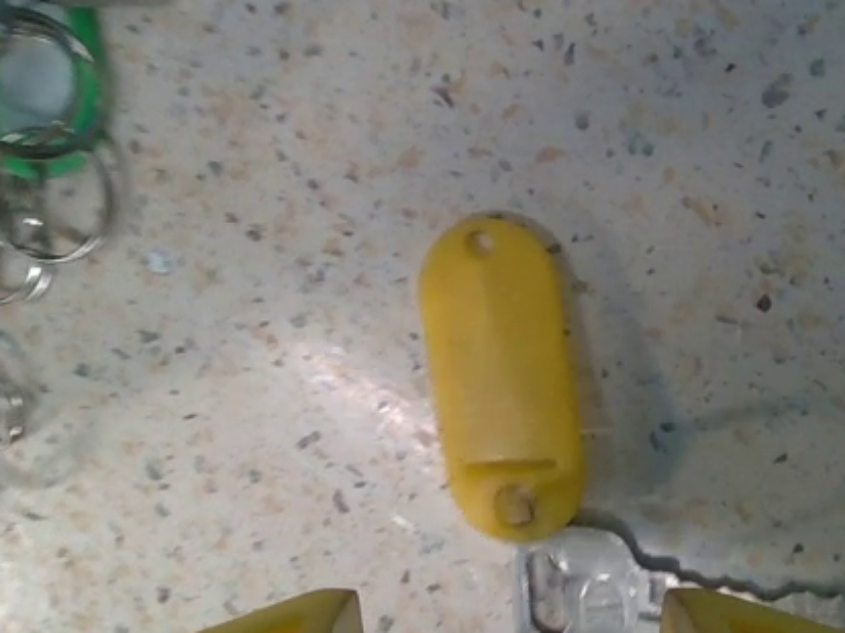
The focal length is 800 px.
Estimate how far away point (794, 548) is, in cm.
11.3
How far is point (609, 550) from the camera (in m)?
0.12
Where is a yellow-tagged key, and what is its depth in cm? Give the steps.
Position in the image: (488, 288)
Endpoints: (479, 220), (525, 539)
Span in the image = sqrt((525 - 479)^2 + (539 - 220)^2) = 322 px
Physical span ≈ 4.8 cm
Distance = focal length * physical span / span in the image = 800 * 4.8 / 322 = 11.9 cm
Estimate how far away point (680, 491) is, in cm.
11.6
